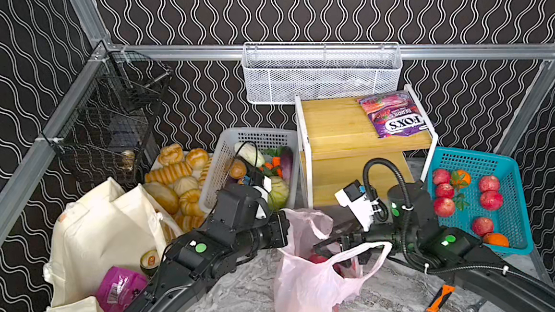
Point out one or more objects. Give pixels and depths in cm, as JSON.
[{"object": "purple Fox's candy bag", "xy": [396, 113], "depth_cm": 81.9}, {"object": "red apple", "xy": [490, 200], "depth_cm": 105.8}]
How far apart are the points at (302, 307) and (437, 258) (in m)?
0.29
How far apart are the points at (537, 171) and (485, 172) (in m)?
0.14
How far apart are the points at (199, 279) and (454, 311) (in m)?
0.68
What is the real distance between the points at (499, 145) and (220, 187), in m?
0.94
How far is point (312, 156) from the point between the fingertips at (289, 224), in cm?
15.5
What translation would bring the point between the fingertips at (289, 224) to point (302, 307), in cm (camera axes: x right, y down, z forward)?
2.9, 16.1, -5.1
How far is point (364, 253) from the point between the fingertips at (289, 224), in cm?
20.7
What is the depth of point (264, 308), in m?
0.90
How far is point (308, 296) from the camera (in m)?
0.70
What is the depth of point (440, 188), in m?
1.10
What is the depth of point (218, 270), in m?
0.52
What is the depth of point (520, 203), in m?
0.99
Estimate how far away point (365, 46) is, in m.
0.97
